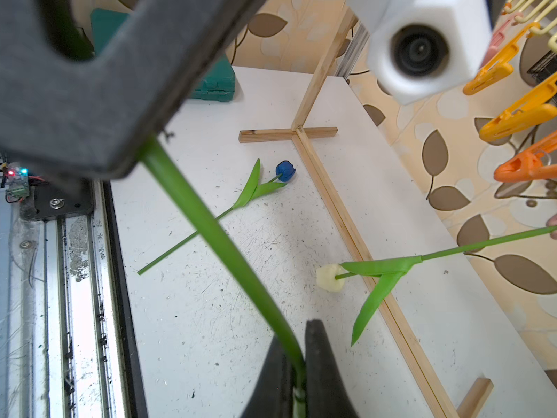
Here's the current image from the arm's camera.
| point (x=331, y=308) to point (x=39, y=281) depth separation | 9.2 centimeters. |
